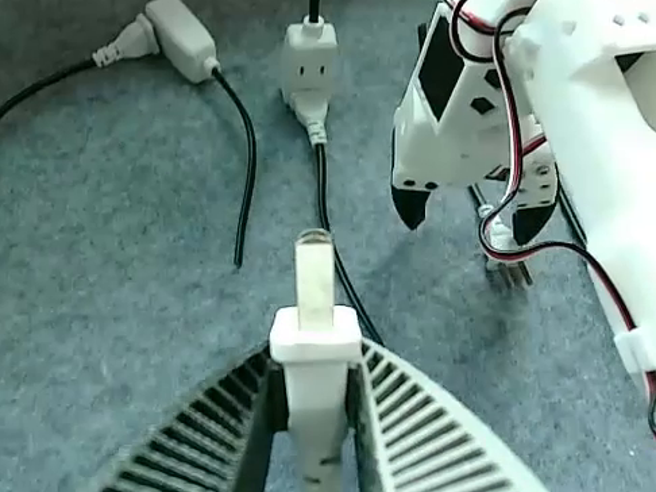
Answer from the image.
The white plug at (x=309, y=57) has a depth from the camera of 35.0 cm.
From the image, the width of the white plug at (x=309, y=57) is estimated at 3.0 cm.
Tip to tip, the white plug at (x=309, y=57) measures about 5.9 cm.
